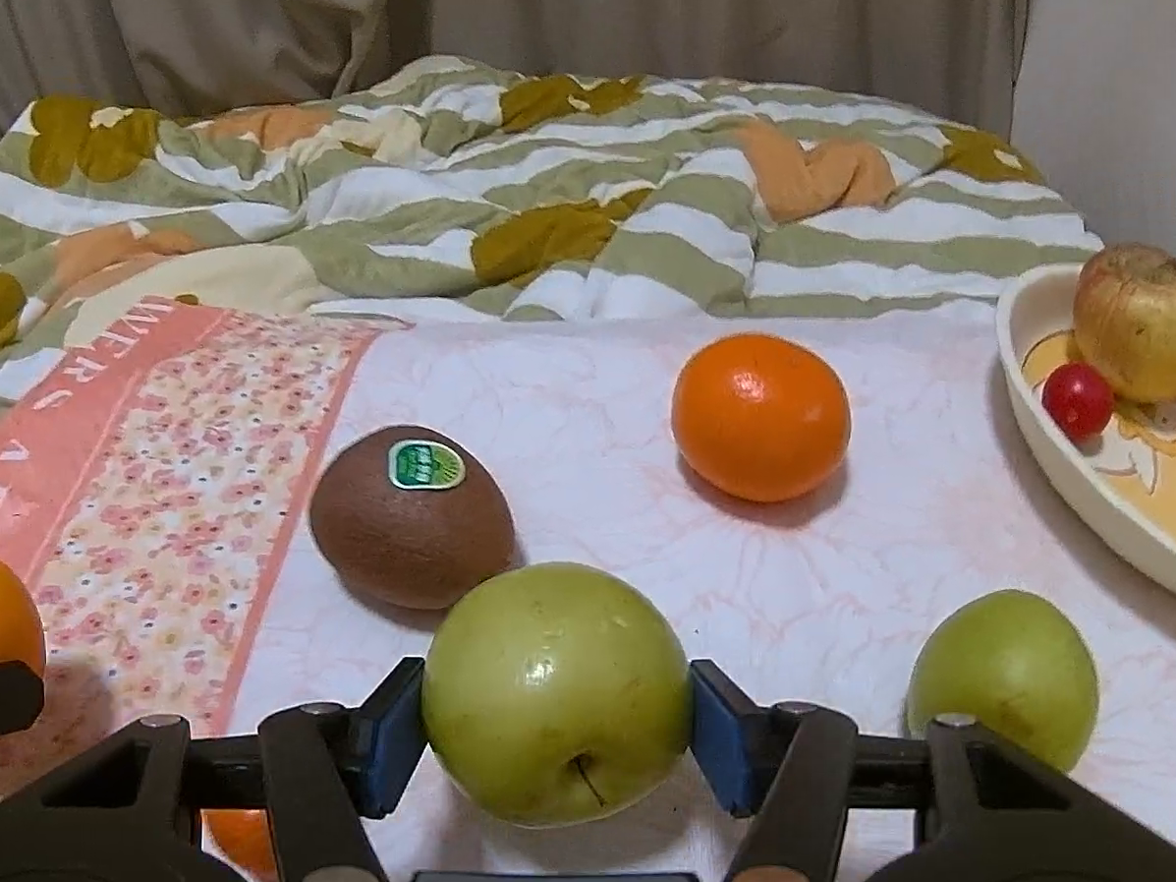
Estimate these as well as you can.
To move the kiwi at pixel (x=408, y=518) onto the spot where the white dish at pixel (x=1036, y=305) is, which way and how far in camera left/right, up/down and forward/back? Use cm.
25.3 cm right; 9.1 cm up; 7.0 cm forward.
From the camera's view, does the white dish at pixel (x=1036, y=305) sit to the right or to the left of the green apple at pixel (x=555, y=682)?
Right.
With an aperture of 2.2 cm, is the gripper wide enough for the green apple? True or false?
False.
